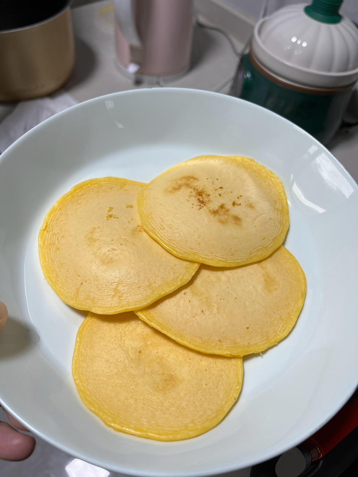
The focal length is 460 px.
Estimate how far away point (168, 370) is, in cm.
26.7
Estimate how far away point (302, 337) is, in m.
0.28
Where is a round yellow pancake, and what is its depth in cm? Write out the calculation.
Position in the image: (233, 306)
Edges: (148, 323), (304, 288)
Apparent span = √((304 − 148)² + (323 − 288)²) = 160 px
True span ≈ 9.8 cm
Distance = focal length × true span ÷ apparent span = 460 × 9.8 ÷ 160 = 28.2 cm
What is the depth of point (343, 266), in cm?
29.8
